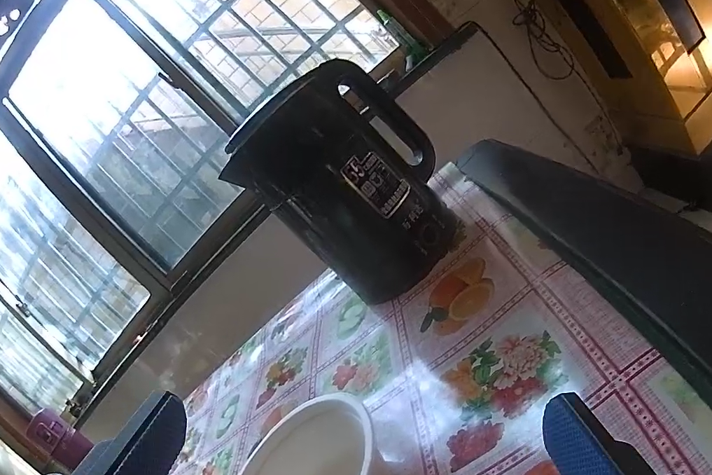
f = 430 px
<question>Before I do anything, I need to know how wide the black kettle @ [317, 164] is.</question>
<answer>24.2cm</answer>
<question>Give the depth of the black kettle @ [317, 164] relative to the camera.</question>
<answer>41.4cm</answer>
